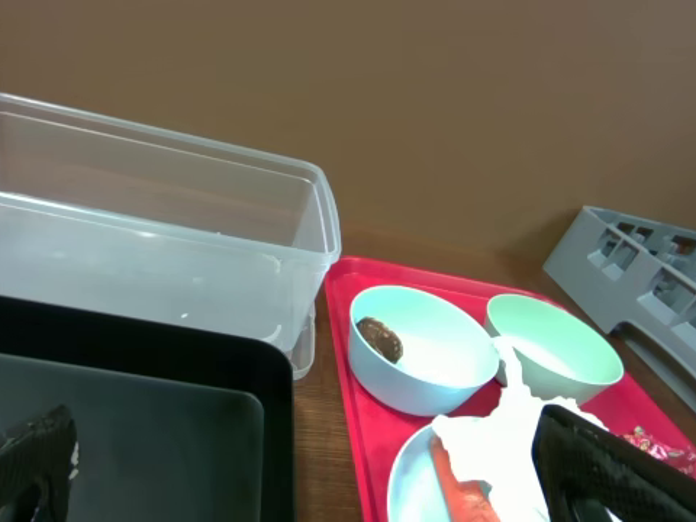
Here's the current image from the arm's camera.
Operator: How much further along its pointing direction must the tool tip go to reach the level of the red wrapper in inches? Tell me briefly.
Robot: The along-axis distance from the fingertips to the red wrapper works out to 7.6 in.
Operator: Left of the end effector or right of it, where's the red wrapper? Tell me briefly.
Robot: From the hand's current position, the red wrapper is to the right.
